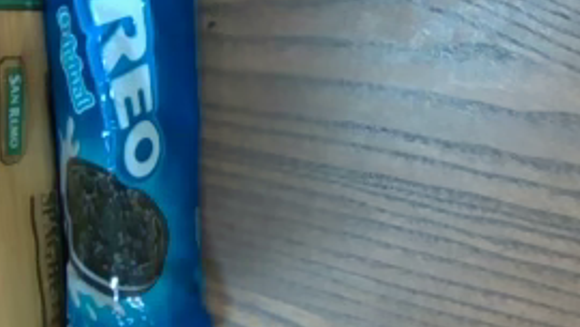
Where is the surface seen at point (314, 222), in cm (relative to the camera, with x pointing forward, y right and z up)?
(26.2, 0.9, -2.3)

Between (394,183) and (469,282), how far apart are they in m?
0.050

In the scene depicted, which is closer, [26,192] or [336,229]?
[26,192]

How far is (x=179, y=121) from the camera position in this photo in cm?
22.8

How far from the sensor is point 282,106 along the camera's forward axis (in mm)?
254

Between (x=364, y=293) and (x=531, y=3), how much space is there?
0.120m

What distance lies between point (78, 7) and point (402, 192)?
0.423ft

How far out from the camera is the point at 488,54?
25.1 centimetres

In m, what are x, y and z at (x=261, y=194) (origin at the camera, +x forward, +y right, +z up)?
(0.260, -0.011, -0.012)

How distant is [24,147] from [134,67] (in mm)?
45

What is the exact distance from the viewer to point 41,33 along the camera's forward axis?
21.9cm

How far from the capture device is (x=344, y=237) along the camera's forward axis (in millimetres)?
263

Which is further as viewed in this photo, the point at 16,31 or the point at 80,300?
the point at 80,300

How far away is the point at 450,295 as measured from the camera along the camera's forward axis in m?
0.268

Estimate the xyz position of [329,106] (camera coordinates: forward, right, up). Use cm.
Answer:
(25.4, 1.4, 2.0)

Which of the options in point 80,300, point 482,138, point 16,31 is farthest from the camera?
point 482,138

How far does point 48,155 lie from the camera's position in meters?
0.233

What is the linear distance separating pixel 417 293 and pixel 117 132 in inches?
5.11

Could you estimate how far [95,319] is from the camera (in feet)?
0.767

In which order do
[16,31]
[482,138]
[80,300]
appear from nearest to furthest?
[16,31] → [80,300] → [482,138]

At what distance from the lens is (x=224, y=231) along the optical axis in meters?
0.262

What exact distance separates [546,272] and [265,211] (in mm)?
111
